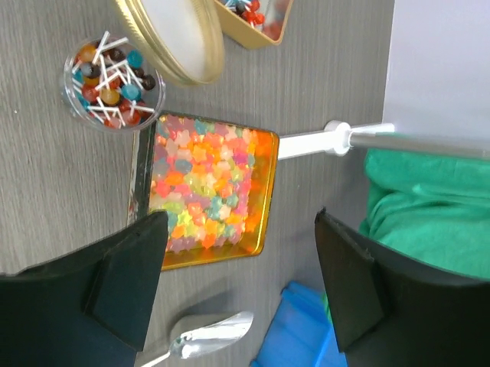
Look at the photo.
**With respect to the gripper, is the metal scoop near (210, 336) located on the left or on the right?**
Easy: left.

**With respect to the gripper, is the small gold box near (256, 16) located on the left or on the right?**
Easy: right.

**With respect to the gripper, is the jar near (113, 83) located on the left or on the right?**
Easy: left.

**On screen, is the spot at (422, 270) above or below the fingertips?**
In the image, the spot at (422, 270) is below the fingertips.

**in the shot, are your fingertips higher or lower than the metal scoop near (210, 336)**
In the shot, the fingertips appear higher than the metal scoop near (210, 336).

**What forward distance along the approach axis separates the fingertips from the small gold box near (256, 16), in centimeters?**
Approx. 32.7 cm.

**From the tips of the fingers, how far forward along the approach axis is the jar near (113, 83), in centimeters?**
Something like 15.5 cm.

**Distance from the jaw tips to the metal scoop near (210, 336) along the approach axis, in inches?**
0.5 in along the approach axis.

